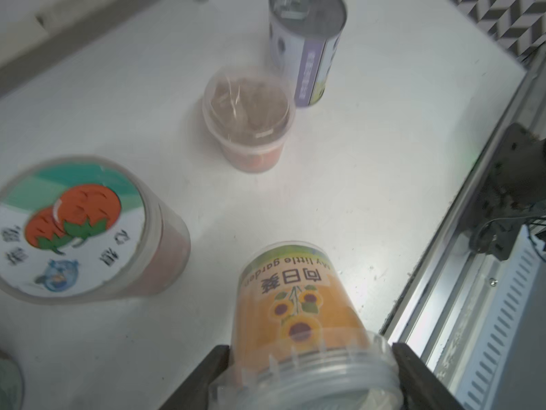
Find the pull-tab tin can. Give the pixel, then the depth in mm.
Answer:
[306,45], 222 mm

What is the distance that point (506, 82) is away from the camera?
1.130 feet

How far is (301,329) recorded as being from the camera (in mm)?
70

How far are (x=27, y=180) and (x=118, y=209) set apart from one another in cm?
5.3

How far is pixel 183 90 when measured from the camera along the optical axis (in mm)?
286

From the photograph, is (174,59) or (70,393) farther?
(174,59)

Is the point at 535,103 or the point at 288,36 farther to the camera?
the point at 535,103

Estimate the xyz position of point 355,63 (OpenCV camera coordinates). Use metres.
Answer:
(0.119, -0.186, 0.324)

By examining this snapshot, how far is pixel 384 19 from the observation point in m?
0.356

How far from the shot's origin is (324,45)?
8.72 inches

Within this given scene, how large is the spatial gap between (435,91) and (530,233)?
22.0cm

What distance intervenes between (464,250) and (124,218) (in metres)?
0.343

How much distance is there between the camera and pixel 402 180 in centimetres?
27.5

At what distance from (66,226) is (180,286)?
0.329 feet

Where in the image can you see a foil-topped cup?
(248, 116)

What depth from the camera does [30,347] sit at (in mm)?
204

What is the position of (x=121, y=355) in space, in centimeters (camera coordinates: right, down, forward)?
(-12.7, 12.1, 20.4)

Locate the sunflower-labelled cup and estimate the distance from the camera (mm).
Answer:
[301,304], 78 mm

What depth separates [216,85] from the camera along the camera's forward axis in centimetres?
21.8

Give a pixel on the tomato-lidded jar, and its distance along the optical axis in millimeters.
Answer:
(62,227), 150 millimeters
